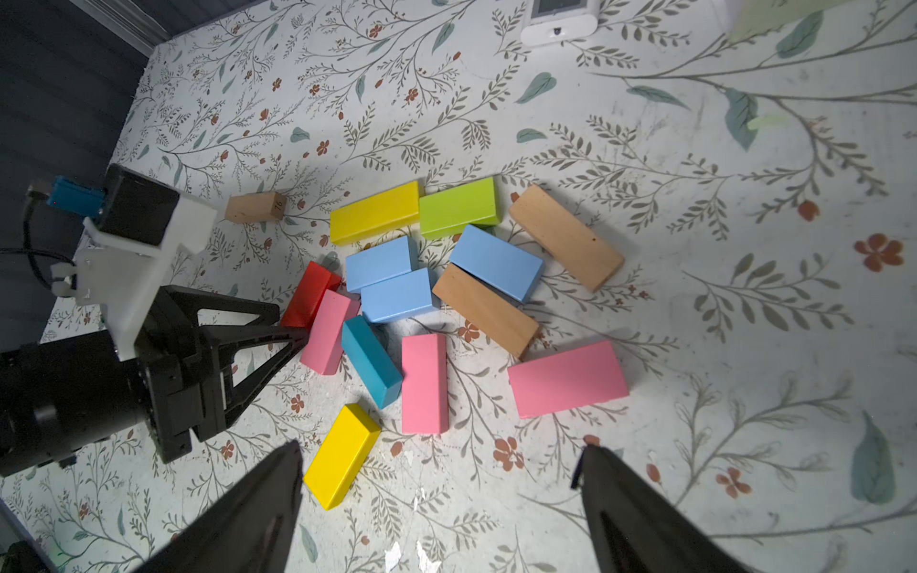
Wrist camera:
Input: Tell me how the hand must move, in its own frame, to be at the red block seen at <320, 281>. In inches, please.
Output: 4.3 left / 1.4 down / 7.2 forward
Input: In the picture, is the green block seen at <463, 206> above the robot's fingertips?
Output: yes
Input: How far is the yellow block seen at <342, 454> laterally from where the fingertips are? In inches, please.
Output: 2.9 left
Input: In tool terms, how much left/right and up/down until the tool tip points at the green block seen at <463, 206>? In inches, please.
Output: 0.5 right / 1.1 up
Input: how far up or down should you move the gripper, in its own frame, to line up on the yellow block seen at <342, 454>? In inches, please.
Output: 4.6 down
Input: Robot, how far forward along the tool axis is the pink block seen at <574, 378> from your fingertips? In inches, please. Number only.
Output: 3.1
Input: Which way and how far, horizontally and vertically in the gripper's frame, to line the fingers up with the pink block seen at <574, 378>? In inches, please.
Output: 2.9 right / 1.6 down
